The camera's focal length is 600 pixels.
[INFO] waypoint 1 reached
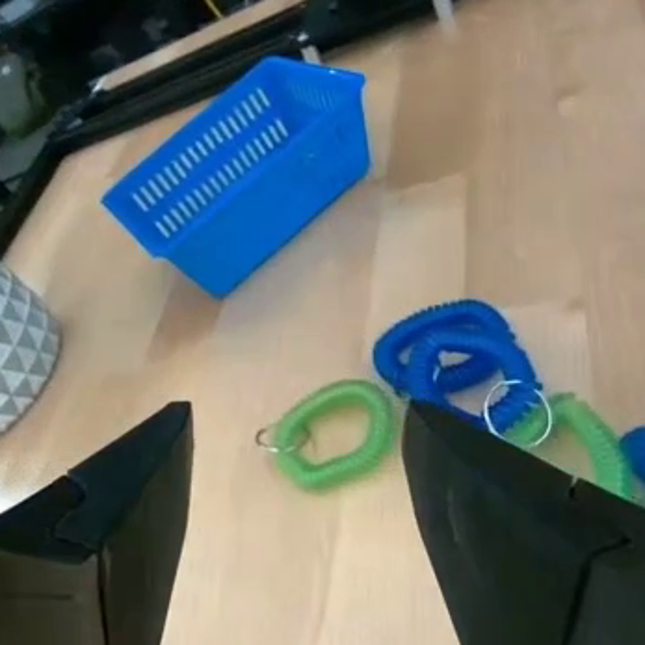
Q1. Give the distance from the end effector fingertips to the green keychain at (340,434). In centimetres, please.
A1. 16.3

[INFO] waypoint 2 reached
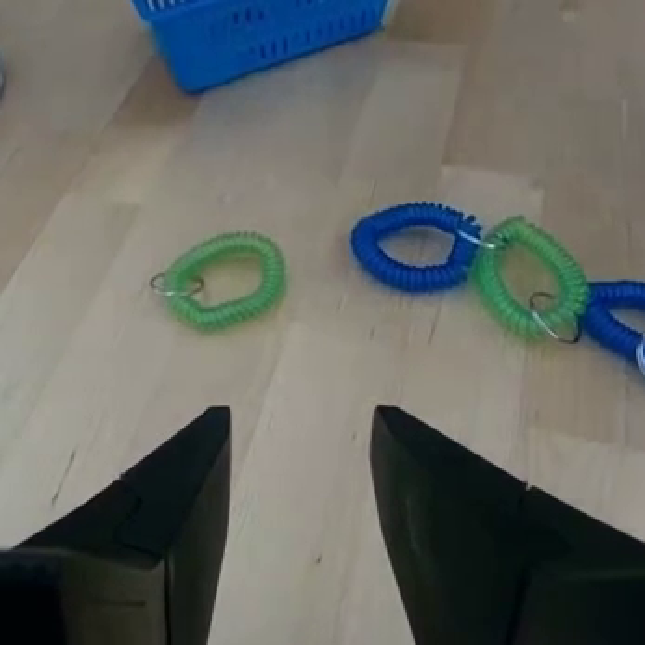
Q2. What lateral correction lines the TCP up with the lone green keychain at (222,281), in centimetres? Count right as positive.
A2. -1.7

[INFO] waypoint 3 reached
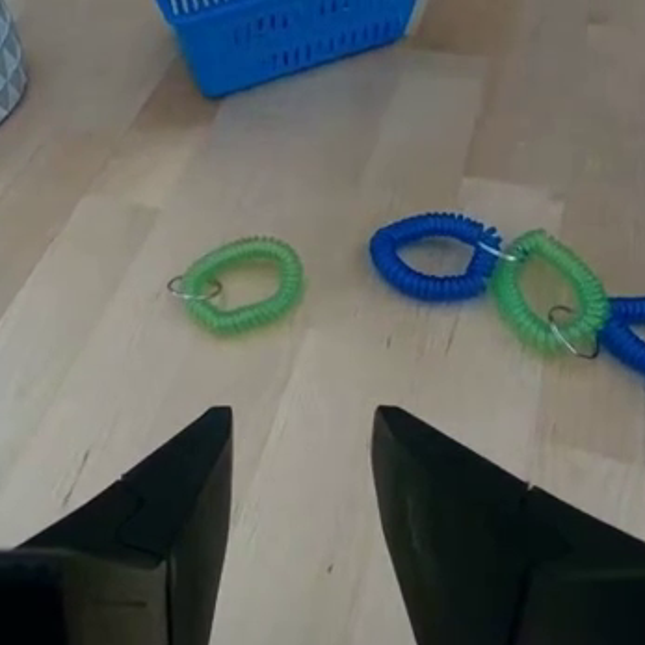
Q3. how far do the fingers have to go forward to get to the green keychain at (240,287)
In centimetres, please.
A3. 17.3

